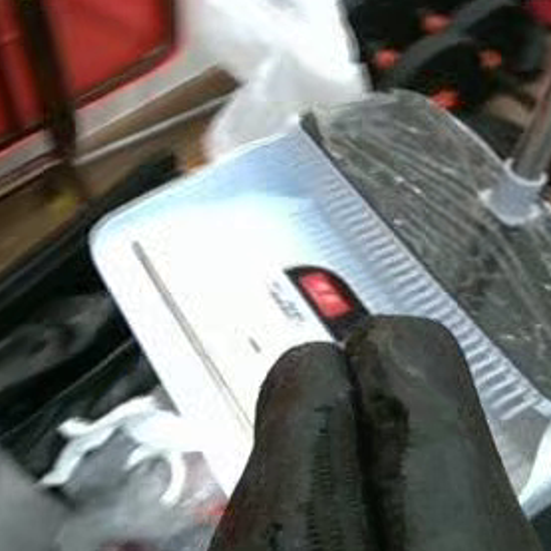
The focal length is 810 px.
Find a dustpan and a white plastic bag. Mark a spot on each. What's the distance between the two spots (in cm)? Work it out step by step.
Dustpan: pixel (370, 209), depth ≈ 44.8 cm
White plastic bag: pixel (291, 54), depth ≈ 107.4 cm
Difference in the image plane ≈ 22.2 cm
Depth difference = 107.4 − 44.8 = 62.6 cm
Distance = √(difference in the image plane² + depth difference²) = √(22.2² + 62.6²) = 66.4 cm
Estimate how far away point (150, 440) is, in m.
0.703
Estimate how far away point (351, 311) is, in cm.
44.9
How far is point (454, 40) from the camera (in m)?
1.164
